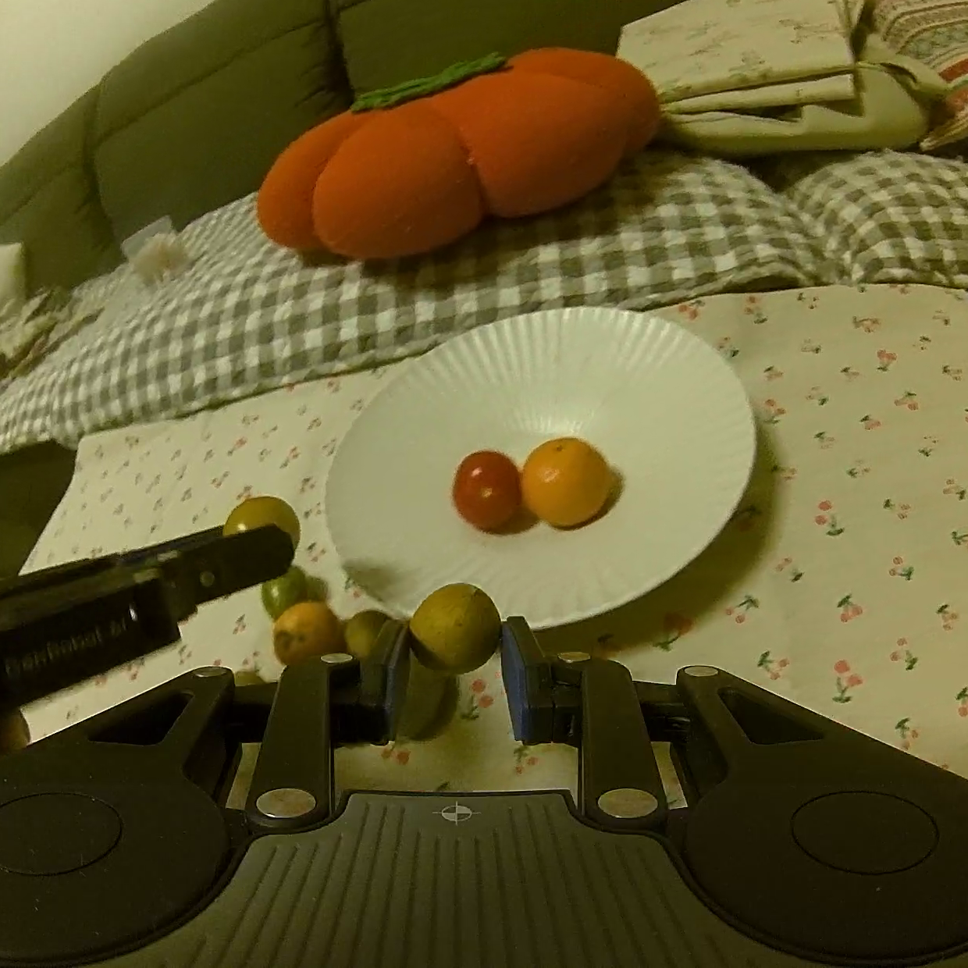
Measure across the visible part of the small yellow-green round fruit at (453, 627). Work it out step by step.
Actual span ≈ 2.0 cm
Edges: (435, 591), (474, 668)
Span in pixels = √((474 − 435)² + (668 − 591)²) = 86 px
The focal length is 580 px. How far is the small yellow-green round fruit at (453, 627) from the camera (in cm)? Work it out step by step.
Distance from the camera = focal length × actual span ÷ span in pixels = 580 × 2.0 ÷ 86 = 13.5 cm
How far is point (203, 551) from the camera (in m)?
0.149
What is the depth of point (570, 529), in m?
0.262
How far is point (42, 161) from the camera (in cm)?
85.2
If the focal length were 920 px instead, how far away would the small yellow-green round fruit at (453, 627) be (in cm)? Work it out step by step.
Distance from the camera = focal length × actual span ÷ span in pixels = 920 × 2.0 ÷ 86 = 21.4 cm
